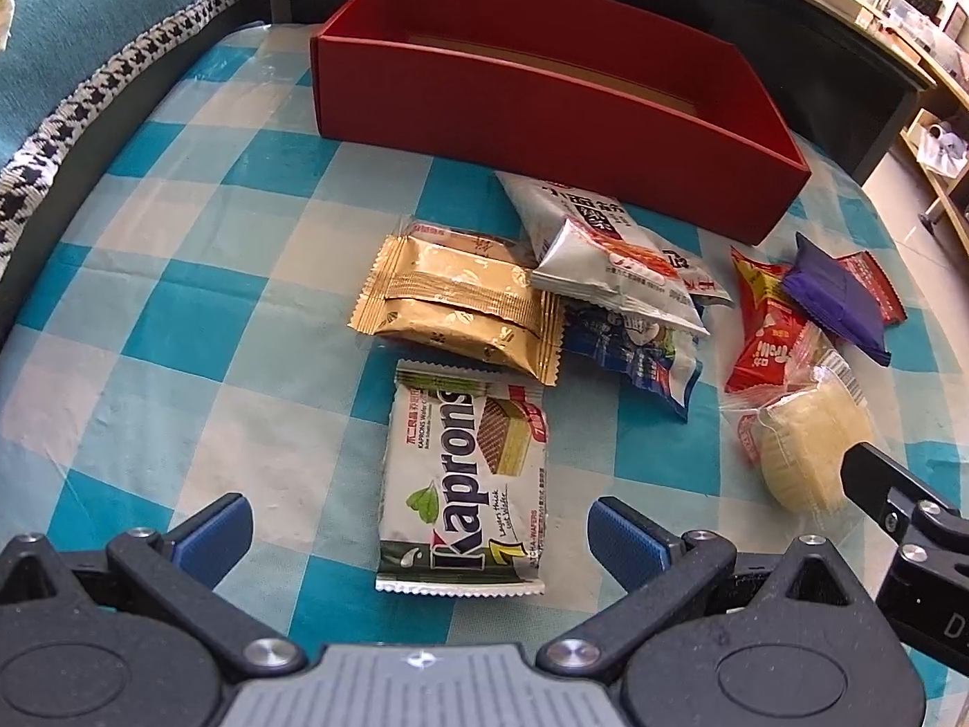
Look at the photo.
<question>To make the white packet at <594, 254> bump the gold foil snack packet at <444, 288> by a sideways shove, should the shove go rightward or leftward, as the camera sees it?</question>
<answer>leftward</answer>
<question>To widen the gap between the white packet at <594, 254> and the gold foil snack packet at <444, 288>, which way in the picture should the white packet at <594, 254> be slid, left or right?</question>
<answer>right</answer>
